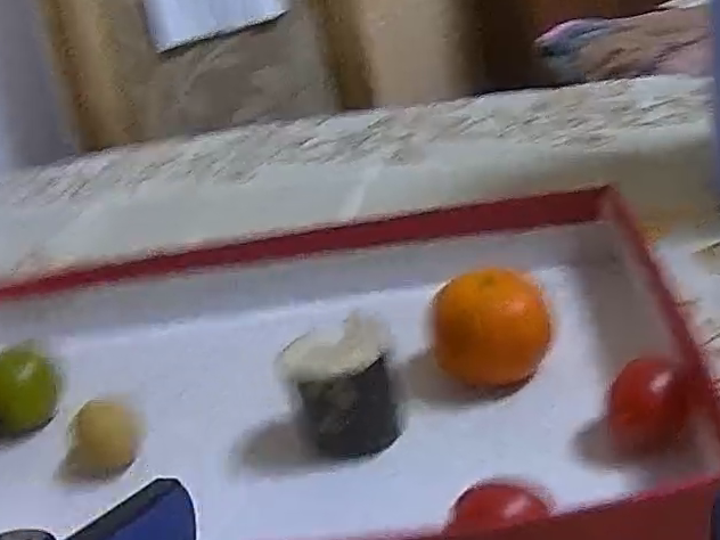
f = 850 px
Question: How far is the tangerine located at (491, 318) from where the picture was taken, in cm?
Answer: about 27.6 cm

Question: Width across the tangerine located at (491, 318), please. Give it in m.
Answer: about 0.040 m

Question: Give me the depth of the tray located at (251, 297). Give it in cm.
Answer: about 36.9 cm

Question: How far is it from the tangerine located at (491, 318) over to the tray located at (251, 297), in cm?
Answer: about 13.8 cm

